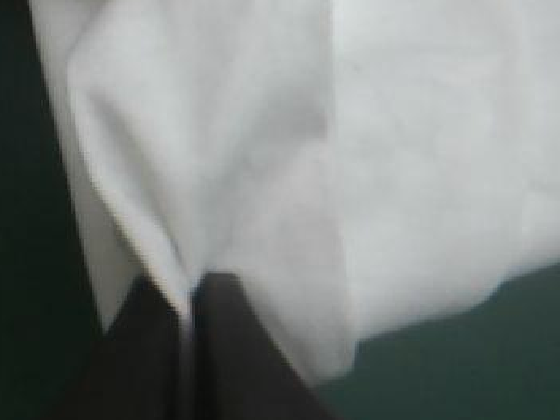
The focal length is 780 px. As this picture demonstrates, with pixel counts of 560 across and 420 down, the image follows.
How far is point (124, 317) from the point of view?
10.1 cm

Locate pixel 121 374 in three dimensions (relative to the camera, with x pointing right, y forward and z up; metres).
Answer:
(-0.017, 0.087, -0.018)

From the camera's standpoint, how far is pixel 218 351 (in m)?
0.094

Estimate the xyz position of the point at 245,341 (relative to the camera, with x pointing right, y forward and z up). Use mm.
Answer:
(-4, 96, -16)

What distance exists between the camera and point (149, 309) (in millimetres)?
103

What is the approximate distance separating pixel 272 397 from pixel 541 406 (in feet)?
0.546

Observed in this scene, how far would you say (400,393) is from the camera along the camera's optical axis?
0.739ft

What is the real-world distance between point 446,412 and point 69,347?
104 millimetres

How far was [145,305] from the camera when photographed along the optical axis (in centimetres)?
10.4

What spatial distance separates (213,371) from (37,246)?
0.137 m

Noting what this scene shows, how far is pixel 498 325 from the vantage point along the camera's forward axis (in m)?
0.230

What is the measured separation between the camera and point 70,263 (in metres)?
0.215

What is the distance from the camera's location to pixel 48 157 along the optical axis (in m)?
0.213

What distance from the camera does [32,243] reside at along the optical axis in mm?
214

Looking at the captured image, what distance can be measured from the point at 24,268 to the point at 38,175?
0.026 metres

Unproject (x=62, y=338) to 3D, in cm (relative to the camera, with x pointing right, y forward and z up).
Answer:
(-6.0, 21.6, -3.5)

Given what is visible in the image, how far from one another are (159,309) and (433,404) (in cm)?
14.1
